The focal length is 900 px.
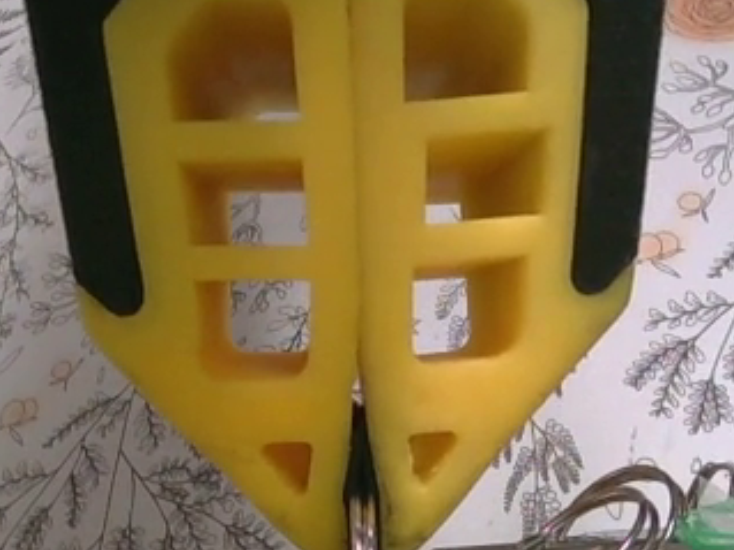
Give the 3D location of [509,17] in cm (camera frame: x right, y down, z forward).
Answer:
(1.2, -2.2, 7.9)

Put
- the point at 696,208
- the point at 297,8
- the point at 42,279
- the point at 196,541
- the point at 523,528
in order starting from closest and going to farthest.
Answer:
the point at 297,8
the point at 523,528
the point at 196,541
the point at 696,208
the point at 42,279

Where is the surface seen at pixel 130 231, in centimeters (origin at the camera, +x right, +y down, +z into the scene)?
(-2.1, -0.4, 8.0)

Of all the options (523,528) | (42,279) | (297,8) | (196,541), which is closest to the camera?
(297,8)

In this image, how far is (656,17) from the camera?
0.08m

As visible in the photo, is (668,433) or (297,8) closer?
(297,8)

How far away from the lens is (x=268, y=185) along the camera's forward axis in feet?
0.28

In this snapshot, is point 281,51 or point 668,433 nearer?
point 281,51

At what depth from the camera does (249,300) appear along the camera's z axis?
0.925ft

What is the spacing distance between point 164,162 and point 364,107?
0.059ft

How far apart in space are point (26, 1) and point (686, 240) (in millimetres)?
218

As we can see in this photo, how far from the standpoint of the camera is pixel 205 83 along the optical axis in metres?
0.09

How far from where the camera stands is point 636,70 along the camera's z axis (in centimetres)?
7.8

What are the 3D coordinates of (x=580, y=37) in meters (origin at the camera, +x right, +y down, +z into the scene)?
(0.018, -0.020, 0.077)

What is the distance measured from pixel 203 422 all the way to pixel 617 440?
0.537ft

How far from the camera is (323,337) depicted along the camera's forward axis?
0.270ft

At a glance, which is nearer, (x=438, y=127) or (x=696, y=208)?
(x=438, y=127)

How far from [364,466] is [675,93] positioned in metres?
0.24

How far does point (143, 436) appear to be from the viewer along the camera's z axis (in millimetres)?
265

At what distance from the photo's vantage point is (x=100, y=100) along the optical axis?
77 mm

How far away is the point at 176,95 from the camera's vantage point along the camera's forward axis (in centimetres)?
7.9

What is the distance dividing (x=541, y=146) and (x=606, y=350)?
6.75 inches
